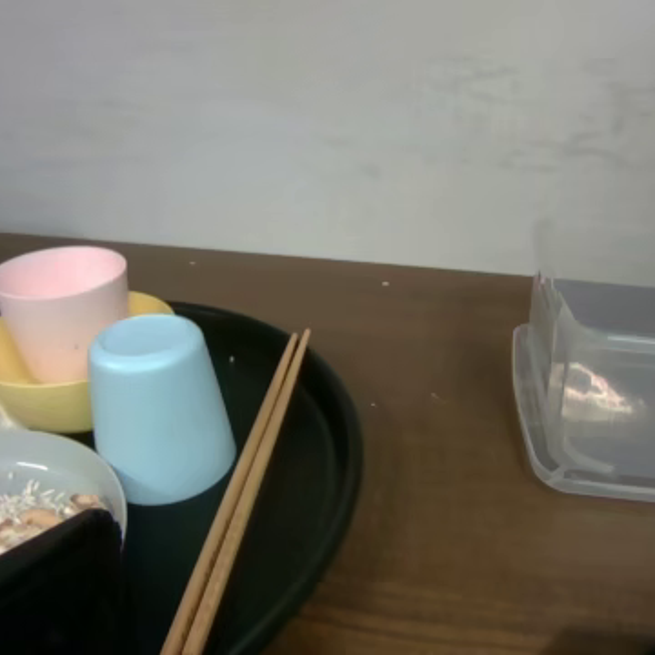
To tow the blue cup toward the nearer side edge of the picture, do you pull it right?
no
Turning the image 90 degrees counterclockwise, in which half would the blue cup land, top or bottom?
bottom
